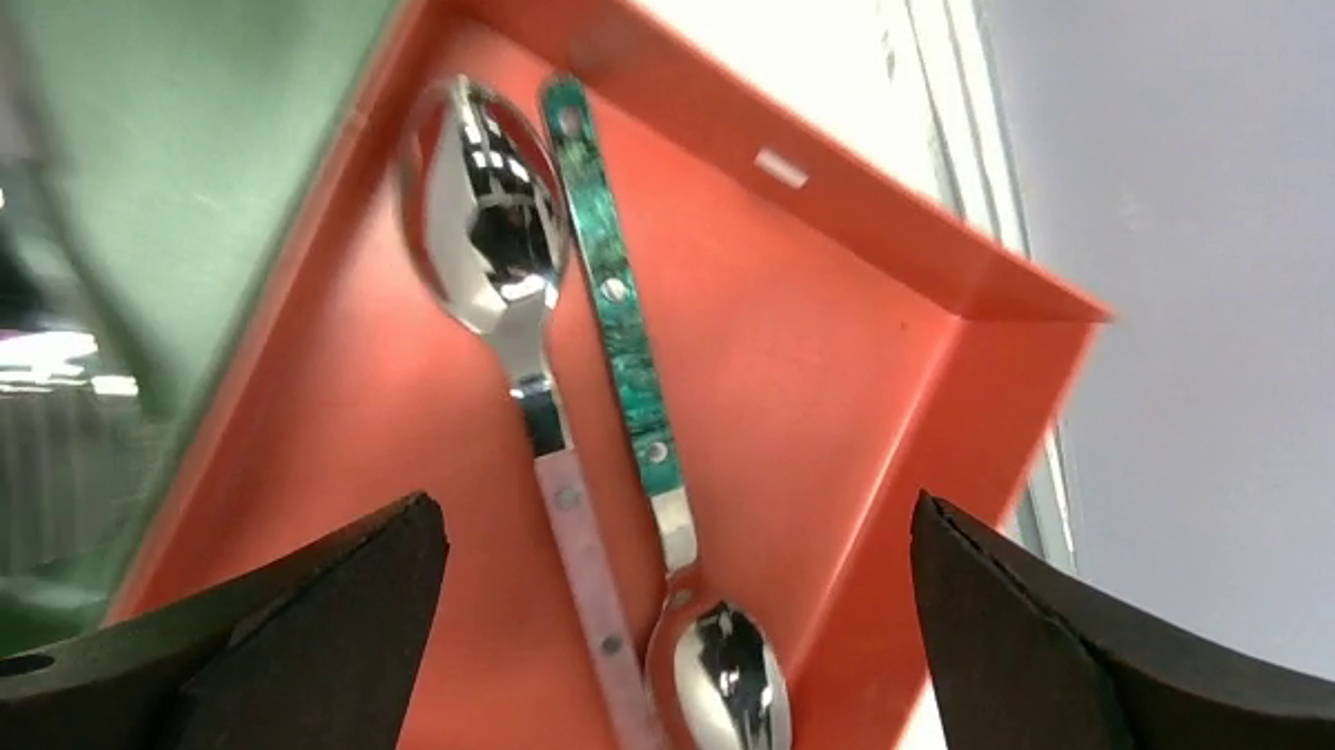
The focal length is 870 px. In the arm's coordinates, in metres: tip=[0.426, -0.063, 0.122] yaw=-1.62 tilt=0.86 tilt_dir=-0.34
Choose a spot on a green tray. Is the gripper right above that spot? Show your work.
Green tray: at (201, 74)
Where the gripper would land: (577, 453)
Error right in the image ≈ -0.091 m
Error up in the image ≈ 0.093 m
Image right, in the arm's axes = (cos(yaw), sin(yaw)) = (cos(-1.62), sin(-1.62)) = (-0.049, -0.999)
Image up, in the arm's axes = (-sin(yaw), cos(yaw)) = (0.999, -0.049)
Move = error right · image right + error up · image up = -0.091 · (-0.049, -0.999) + 0.093 · (0.999, -0.049) = (0.097, 0.086) m
Target = tip + move = (0.426, -0.063) + (0.097, 0.086) = (0.523, 0.023) m
Distance to move = √(0.097² + 0.086²) = 0.130 m
Lined up (within 0.02 m)? 0.130 ≥ 0.02, so no
